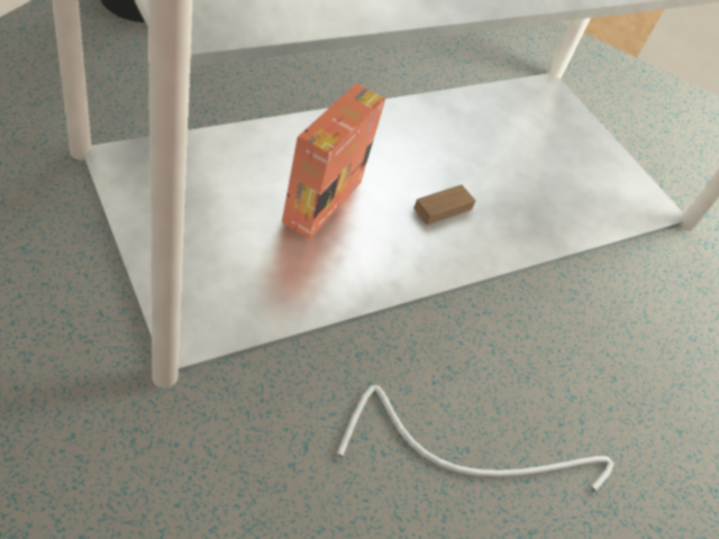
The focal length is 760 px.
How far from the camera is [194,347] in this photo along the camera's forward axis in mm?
485

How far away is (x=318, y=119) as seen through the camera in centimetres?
51.7

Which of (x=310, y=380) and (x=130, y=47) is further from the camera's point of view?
(x=130, y=47)

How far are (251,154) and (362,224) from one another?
0.357 feet

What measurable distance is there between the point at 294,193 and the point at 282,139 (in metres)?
0.10

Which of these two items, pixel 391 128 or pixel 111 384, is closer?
pixel 111 384

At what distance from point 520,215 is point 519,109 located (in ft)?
0.47

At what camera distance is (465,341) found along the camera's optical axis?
1.773ft

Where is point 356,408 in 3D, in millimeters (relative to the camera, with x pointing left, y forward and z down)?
(2, 485, 89)

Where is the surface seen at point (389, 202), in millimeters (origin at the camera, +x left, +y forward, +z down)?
(-24, 605, -53)

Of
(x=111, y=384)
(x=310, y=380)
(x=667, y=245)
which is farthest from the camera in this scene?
(x=667, y=245)

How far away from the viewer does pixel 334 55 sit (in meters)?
0.72

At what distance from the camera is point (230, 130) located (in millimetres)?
620

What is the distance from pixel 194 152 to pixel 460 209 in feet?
0.71

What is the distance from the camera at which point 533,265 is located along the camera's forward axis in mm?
594

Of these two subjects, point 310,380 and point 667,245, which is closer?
point 310,380

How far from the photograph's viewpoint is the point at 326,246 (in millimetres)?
562

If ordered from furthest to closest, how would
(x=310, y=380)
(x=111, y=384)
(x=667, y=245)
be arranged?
(x=667, y=245) → (x=310, y=380) → (x=111, y=384)

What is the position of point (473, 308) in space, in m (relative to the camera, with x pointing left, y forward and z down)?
(-0.085, 0.562, 0.029)

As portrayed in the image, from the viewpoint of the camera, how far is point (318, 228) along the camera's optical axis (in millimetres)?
569

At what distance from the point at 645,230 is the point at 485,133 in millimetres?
163

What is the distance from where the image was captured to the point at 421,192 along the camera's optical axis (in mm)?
620

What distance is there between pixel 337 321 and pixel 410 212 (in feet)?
0.42
